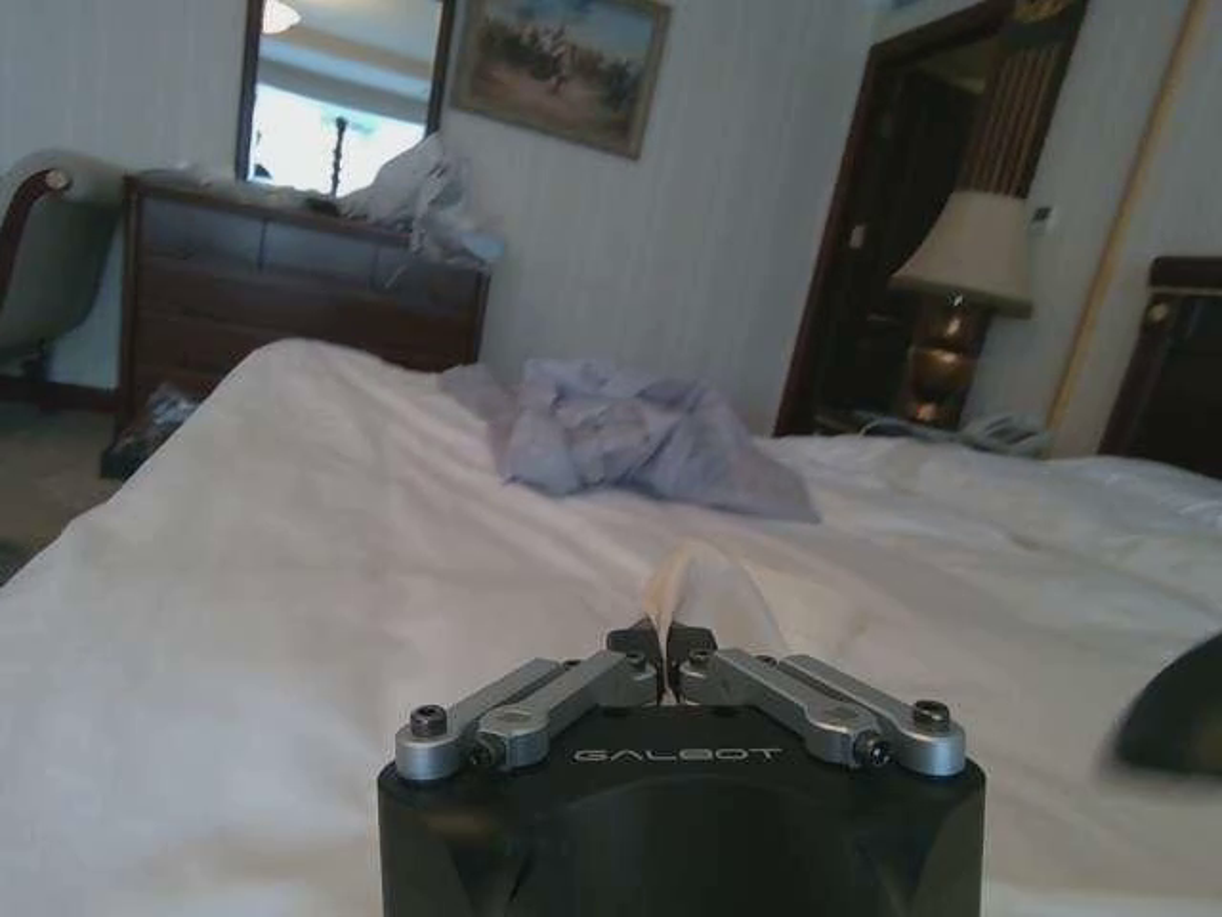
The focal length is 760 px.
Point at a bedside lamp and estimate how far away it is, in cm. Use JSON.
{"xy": [969, 268], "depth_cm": 220.1}
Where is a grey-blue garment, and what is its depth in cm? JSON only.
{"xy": [587, 425], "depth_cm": 82.8}
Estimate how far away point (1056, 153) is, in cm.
235.3
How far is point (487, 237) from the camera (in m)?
2.666
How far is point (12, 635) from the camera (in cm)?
33.2
